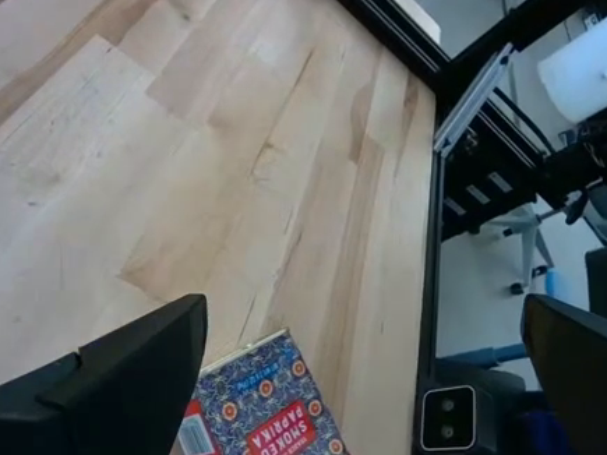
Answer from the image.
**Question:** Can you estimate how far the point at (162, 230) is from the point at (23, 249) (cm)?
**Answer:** Measured in 3D, the distance from the point at (23, 249) to the point at (162, 230) is 7.1 centimeters.

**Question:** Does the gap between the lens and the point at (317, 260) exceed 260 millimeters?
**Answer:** Yes

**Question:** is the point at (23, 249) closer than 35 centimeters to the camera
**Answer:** Yes

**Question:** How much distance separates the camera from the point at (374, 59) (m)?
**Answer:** The estimated depth of the point at (374, 59) from the camera is 0.525 meters.

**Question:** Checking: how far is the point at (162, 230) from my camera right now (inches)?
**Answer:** The range from the camera to the point at (162, 230) is 10.7 inches.

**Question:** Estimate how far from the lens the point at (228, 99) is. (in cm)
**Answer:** Seen from the camera, the point at (228, 99) lies at a depth of 35.1 centimeters.

